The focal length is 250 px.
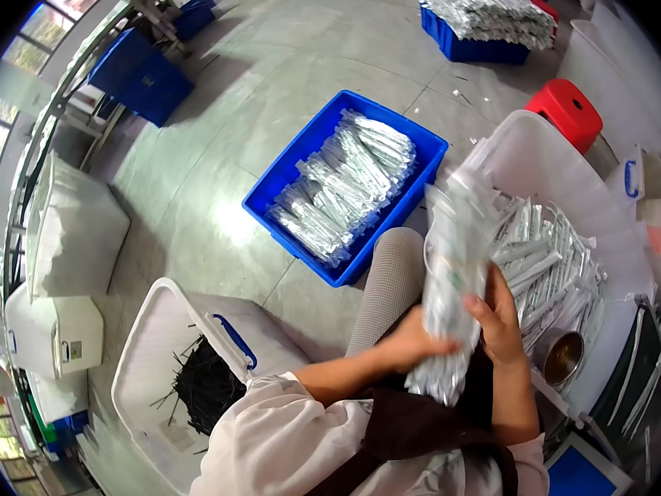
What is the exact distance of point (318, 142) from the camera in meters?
0.84

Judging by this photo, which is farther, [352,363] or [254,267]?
[254,267]

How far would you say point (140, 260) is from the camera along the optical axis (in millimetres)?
1116

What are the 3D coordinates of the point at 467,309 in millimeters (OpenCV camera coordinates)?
(141, 61, 229)

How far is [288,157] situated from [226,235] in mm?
466

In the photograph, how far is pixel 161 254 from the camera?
1.11 meters

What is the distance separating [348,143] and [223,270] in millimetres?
708

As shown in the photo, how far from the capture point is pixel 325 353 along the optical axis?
0.84 m

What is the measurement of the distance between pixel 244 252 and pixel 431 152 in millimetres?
787

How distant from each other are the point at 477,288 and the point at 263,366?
0.52 metres

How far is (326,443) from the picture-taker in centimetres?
15.1

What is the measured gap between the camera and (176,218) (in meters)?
1.11

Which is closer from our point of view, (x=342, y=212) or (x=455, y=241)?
(x=455, y=241)

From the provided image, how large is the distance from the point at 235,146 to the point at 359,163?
66.1 centimetres

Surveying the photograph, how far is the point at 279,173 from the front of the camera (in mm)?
794

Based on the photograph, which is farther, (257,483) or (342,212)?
(342,212)

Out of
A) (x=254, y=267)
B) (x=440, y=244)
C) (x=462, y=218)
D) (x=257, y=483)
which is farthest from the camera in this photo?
(x=254, y=267)

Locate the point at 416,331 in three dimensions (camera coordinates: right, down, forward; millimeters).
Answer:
(104, 99, 281)

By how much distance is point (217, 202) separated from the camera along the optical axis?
1059mm

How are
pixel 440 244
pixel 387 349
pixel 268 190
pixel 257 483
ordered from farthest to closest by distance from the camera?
pixel 268 190, pixel 387 349, pixel 440 244, pixel 257 483

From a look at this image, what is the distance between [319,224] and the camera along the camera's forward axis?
788mm

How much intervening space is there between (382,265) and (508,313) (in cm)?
26.3

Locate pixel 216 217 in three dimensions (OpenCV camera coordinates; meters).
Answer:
(-0.509, -0.143, 1.055)
